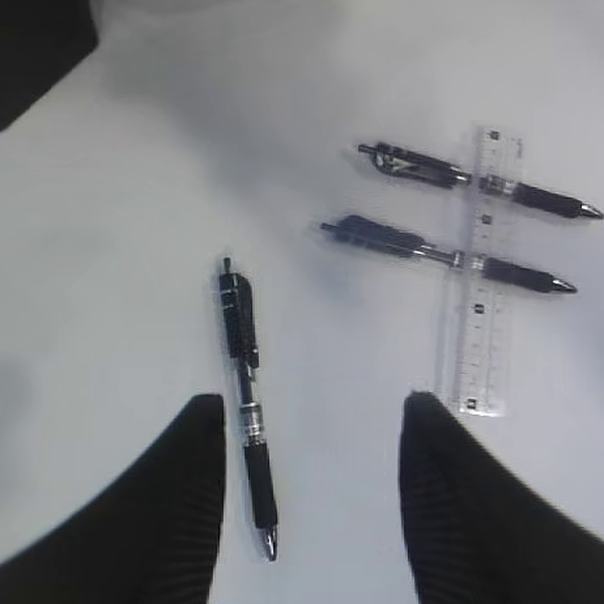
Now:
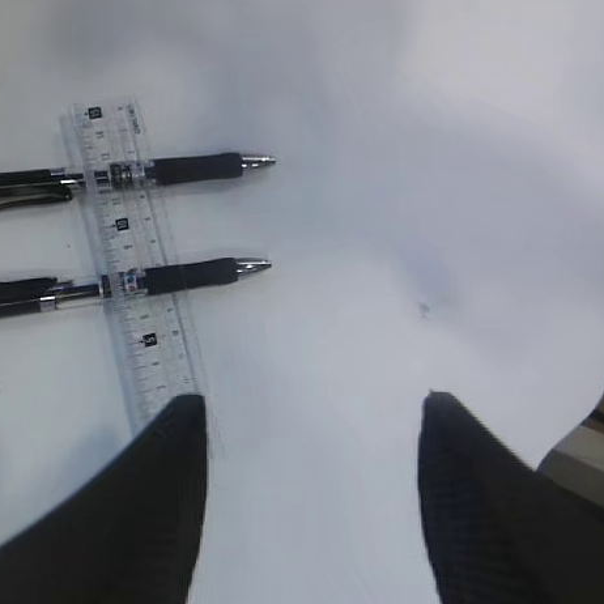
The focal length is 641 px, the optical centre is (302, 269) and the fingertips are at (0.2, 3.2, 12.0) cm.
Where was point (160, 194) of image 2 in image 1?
[518, 209]
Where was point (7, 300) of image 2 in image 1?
[390, 242]
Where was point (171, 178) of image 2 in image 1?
[528, 201]
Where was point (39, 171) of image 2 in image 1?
[443, 162]
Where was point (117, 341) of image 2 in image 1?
[456, 300]
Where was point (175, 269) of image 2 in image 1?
[509, 267]
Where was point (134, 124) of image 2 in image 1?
[518, 153]
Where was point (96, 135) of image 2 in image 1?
[490, 151]
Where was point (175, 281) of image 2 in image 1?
[506, 275]
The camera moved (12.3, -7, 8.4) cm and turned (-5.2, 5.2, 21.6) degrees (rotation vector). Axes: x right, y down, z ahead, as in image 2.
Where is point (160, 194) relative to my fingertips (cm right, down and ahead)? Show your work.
In image 1: (518, 209)
Lens distortion: small
Corrected for the turn = (518, 209) rotated by (5.2, -5.2, -21.6) degrees = (412, 89)
Disparity in x = 412 - 160 = 252 px
Pixels from centre = 412 - 302 = 110 px
Depth = (focal length × move right - pixels from centre × move ahead) / disparity = (641 × 12.3 - 110 × 8.4) / 252 = (7884.3 - 924) / 252 = 6960.3 / 252 = 27.6 cm
Right of the camera = (x - centre x) × depth / focal length = (160 - 302) × 27.6 / 641 = -6.1 cm
Down from the camera = (y - centre y) × depth / focal length = (194 - 269) × 27.6 / 641 = -3.2 cm
Offset = (right, down, depth) - fingertips = (-6.1, -3.2, 27.6) - (0.2, 3.2, 12.0) = (-6.3, -6.4, 15.6) cm
If I closed now, would that point be between the fingertips? no
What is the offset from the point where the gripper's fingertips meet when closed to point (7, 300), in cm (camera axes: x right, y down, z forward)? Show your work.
In image 1: (390, 242)
Lens distortion: small
Corrected for the turn = (390, 242) rotated by (5.2, -5.2, -21.6) degrees = (306, 165)
Disparity in x = 306 - 7 = 299 px
Pixels from centre = 306 - 302 = 4 px
Depth = (focal length × move right - pixels from centre × move ahead) / disparity = (641 × 12.3 - 4 × 8.4) / 299 = (7884.3 - 33.6) / 299 = 7850.7 / 299 = 26.3 cm
Right of the camera = (x - centre x) × depth / focal length = (7 - 302) × 26.3 / 641 = -12.1 cm
Down from the camera = (y - centre y) × depth / focal length = (300 - 269) × 26.3 / 641 = 1.3 cm
Offset = (right, down, depth) - fingertips = (-12.1, 1.3, 26.3) - (0.2, 3.2, 12.0) = (-12.3, -1.9, 14.3) cm
If I closed now, would that point be between the fingertips? no
